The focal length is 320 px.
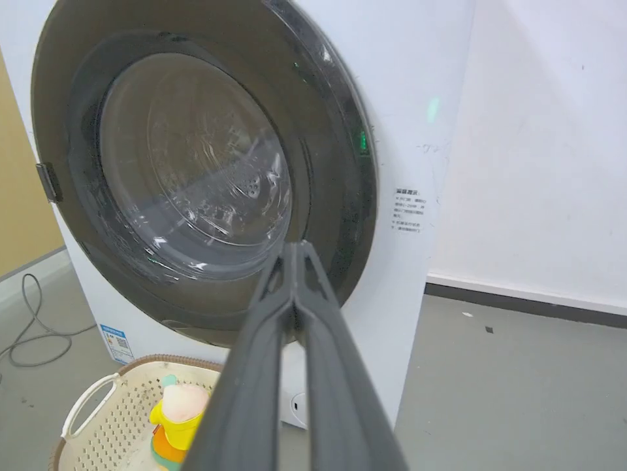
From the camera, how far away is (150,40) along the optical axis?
326 millimetres

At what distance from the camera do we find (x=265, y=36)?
275 mm

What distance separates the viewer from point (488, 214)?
830mm

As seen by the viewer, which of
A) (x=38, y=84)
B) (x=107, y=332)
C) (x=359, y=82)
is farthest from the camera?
(x=107, y=332)

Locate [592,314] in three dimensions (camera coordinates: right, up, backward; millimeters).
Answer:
(721, -204, -861)

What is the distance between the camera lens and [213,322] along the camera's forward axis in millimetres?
468

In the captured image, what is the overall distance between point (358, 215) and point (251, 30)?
7.65 inches

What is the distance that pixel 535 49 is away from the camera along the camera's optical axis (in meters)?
0.66

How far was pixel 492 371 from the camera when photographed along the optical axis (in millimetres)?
747

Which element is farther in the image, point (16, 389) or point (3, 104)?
point (3, 104)

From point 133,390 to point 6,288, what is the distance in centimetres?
77.6

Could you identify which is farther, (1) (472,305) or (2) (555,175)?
(1) (472,305)

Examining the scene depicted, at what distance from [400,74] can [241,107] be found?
178 mm

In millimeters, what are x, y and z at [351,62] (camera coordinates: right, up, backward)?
(35, 161, -299)

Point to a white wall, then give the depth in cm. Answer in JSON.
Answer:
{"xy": [577, 164], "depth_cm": 73.2}

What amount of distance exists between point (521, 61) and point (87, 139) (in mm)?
821

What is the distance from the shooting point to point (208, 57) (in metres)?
0.31

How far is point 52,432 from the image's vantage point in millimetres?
581
